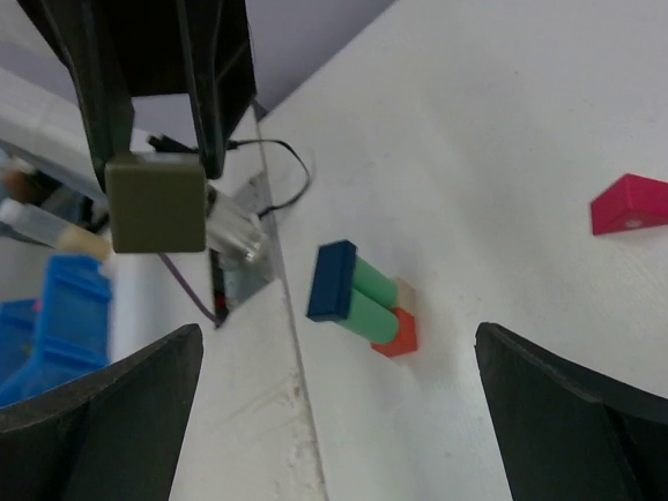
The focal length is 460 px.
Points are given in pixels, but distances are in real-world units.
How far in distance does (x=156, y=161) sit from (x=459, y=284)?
0.291m

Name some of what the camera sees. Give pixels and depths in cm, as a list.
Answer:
- red wedge block (637,203): 29.4 cm

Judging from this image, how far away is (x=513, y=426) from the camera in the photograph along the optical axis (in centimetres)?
11.3

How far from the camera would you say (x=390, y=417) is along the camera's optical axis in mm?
363

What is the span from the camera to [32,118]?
0.433 metres

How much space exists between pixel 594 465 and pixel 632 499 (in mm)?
10

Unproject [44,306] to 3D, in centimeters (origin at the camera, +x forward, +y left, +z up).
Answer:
(65.9, 41.8, -8.1)

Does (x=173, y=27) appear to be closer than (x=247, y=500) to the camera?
Yes

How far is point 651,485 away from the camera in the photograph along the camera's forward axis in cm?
6.2

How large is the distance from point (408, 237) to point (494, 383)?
1.037ft

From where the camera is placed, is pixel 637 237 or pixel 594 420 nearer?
pixel 594 420

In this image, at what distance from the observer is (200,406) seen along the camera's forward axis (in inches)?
20.21

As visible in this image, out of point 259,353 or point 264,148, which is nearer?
point 259,353

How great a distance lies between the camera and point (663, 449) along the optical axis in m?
0.059

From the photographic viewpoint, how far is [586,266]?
32.2 centimetres

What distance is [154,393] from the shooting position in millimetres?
109

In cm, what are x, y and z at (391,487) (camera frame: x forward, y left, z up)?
(33.5, -4.3, -18.0)

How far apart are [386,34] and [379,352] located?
0.461 m
